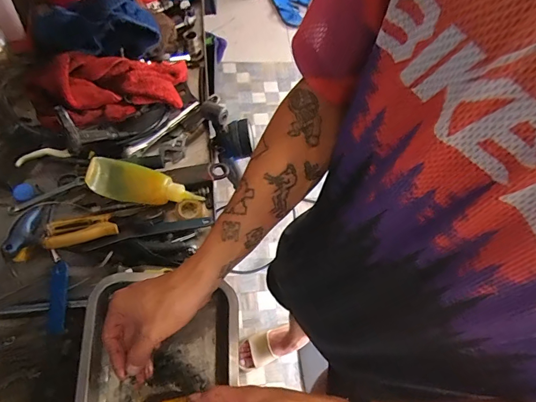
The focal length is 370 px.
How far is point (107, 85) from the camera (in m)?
0.567
